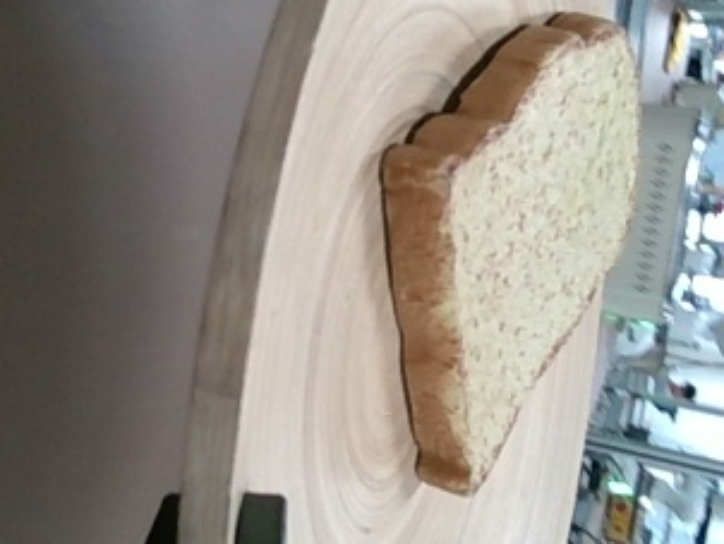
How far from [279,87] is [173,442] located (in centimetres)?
29.8

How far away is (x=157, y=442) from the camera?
393mm

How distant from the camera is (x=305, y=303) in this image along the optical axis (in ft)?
0.675

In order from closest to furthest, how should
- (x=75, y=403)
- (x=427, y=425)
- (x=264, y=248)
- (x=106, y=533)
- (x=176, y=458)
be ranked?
(x=264, y=248), (x=427, y=425), (x=75, y=403), (x=106, y=533), (x=176, y=458)

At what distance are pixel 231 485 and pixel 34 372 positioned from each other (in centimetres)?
20.1

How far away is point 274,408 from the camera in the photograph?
0.651 ft

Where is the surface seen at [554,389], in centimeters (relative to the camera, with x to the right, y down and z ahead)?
(7.0, 4.3, 35.3)

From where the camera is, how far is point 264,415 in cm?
19.5

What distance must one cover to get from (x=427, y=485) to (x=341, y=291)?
89 mm

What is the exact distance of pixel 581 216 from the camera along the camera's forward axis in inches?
12.11

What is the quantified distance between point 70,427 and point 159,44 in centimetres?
14.6

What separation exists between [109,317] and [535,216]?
0.163 meters

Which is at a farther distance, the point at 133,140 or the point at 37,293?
the point at 133,140

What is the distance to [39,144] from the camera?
0.943 feet

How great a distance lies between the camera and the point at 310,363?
212mm

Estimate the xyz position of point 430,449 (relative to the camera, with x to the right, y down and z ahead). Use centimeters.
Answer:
(1.9, 5.1, 27.1)

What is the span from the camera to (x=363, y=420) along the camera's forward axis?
0.243 m

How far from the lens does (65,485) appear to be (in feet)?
1.097

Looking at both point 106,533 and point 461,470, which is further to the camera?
point 106,533

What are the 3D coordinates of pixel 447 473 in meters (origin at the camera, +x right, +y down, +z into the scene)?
(0.024, 0.058, 0.274)

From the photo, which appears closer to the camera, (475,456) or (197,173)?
(475,456)

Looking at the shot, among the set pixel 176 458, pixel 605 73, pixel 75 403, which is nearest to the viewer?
pixel 605 73

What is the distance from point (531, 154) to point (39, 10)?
0.507ft
